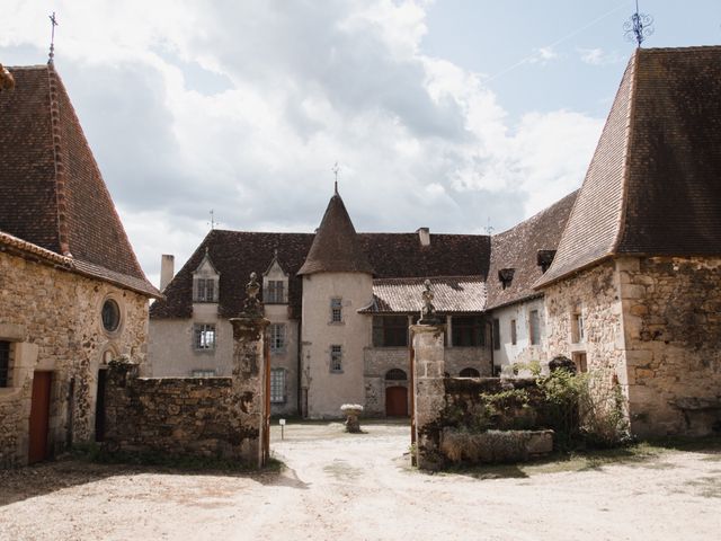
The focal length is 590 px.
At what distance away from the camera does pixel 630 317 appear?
12008mm

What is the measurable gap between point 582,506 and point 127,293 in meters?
11.6

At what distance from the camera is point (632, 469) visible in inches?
369

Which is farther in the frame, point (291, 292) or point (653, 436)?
point (291, 292)

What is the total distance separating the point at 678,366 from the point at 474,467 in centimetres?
493

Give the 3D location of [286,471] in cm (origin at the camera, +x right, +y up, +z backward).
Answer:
(-131, -358, -1053)

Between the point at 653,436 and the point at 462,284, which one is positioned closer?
the point at 653,436

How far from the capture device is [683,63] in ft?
48.8

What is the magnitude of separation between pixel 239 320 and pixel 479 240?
70.2ft

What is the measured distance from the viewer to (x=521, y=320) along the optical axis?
21.6m

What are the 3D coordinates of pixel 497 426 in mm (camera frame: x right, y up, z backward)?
(2486, -2834, -10758)

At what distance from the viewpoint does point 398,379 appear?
2525 centimetres

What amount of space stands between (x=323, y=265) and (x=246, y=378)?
50.2 feet

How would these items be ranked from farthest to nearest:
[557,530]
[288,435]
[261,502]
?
[288,435] → [261,502] → [557,530]

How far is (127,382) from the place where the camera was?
10820 mm

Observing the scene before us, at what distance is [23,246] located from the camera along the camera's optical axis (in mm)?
9766

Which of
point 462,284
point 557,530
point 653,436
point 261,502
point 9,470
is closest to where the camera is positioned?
point 557,530

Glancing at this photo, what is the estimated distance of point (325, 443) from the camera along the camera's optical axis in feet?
53.3

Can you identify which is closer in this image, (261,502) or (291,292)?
(261,502)

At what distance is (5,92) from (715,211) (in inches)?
649

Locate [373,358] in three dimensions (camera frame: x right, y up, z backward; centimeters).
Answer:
(55, -378, -2531)

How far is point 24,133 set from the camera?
1346 centimetres

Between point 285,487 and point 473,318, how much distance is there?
18040 millimetres
